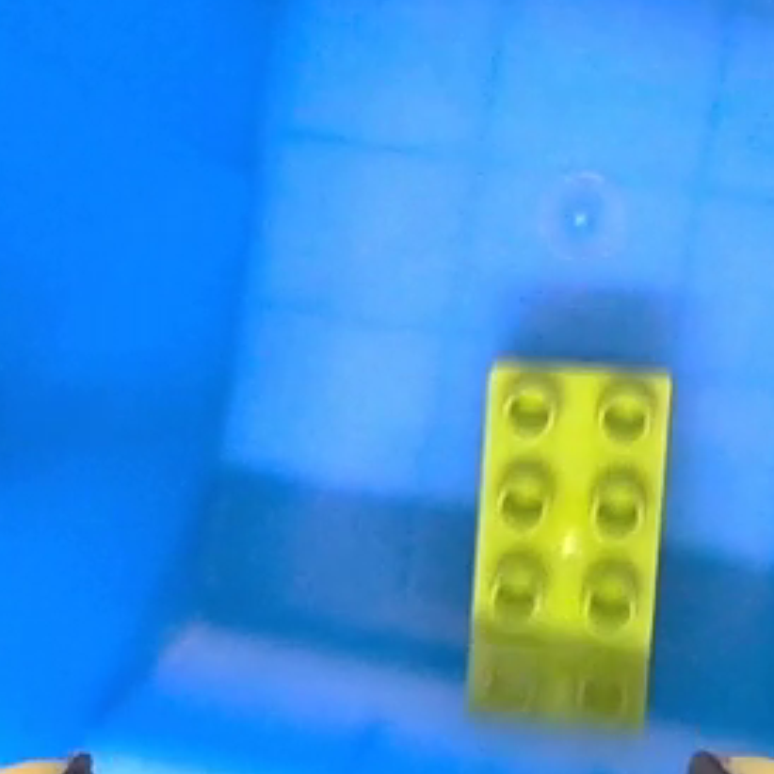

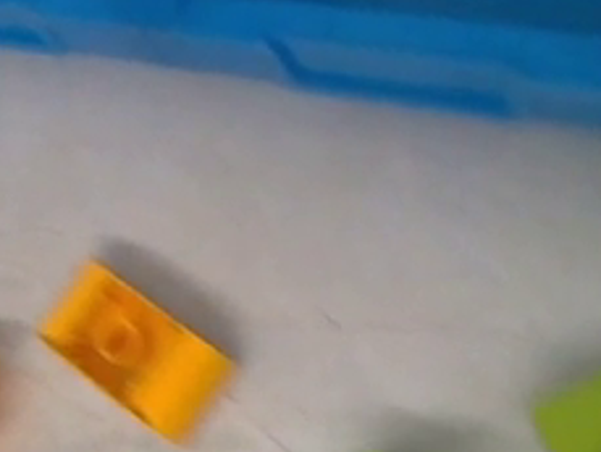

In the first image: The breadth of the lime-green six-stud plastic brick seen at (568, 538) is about 32 mm.
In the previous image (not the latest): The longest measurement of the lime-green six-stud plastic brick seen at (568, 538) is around 64 mm.
